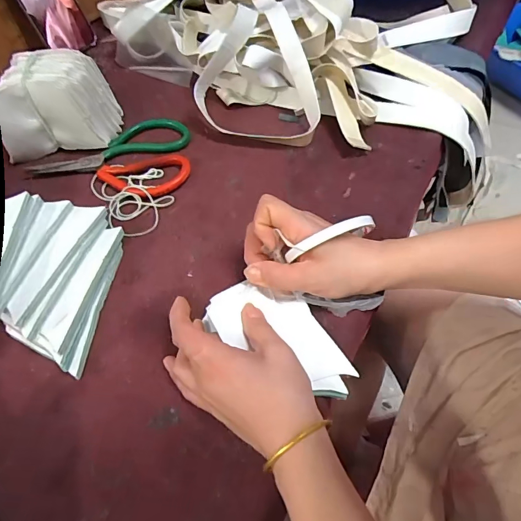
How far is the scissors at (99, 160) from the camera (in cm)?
46.5
